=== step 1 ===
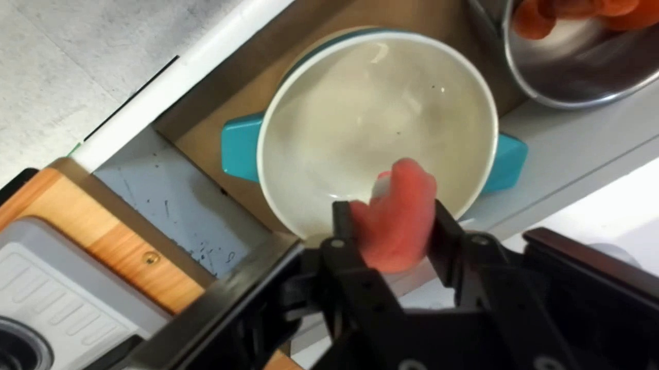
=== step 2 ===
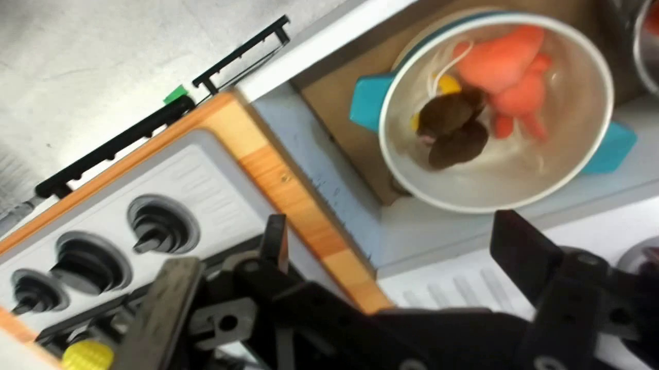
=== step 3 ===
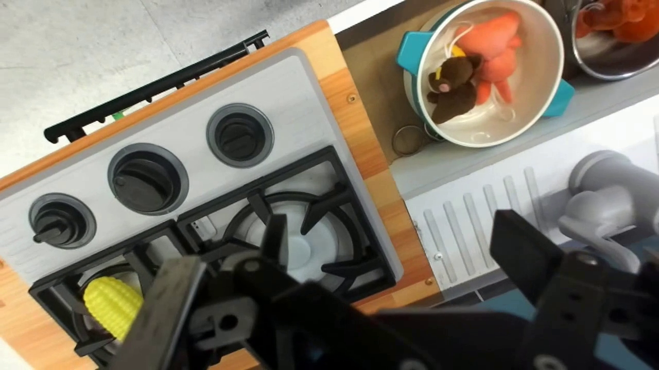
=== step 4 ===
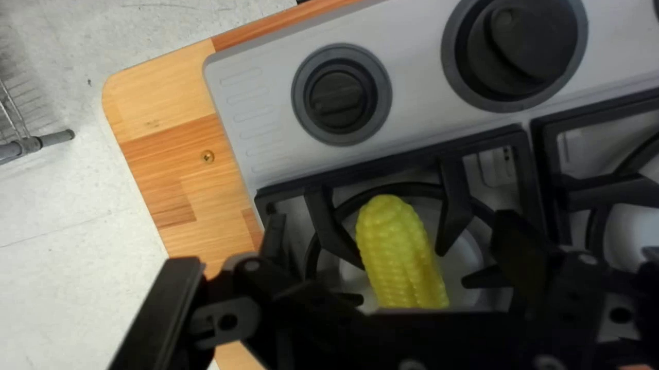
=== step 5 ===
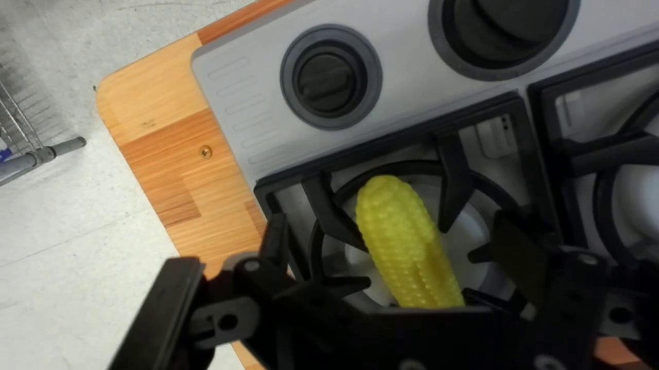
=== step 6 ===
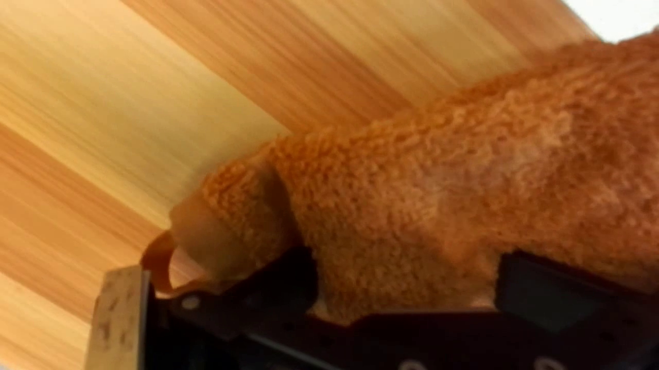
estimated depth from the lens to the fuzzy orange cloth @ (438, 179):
11.4 cm
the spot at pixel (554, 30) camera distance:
11.0 cm
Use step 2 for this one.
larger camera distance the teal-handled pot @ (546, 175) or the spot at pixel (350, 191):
the spot at pixel (350, 191)
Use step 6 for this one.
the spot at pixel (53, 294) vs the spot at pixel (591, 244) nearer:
the spot at pixel (591, 244)
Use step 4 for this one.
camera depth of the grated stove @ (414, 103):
18.2 cm
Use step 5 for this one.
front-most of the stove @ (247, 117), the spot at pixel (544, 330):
the spot at pixel (544, 330)
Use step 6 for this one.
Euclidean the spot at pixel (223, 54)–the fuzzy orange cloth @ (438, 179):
7.7 cm
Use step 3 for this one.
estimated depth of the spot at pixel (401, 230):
33.2 cm
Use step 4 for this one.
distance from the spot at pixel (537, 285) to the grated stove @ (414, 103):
9.6 cm
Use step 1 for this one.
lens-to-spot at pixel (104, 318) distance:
18.6 cm
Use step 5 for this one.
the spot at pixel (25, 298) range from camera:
111.6 cm
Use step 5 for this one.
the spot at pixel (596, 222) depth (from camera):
17.3 cm
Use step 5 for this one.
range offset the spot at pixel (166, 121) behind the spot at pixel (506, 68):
5.9 cm
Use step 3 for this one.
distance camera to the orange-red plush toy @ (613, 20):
34.0 cm
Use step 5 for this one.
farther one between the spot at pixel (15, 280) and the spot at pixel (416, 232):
the spot at pixel (15, 280)
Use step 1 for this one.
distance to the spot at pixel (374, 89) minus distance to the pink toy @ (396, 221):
5.4 cm
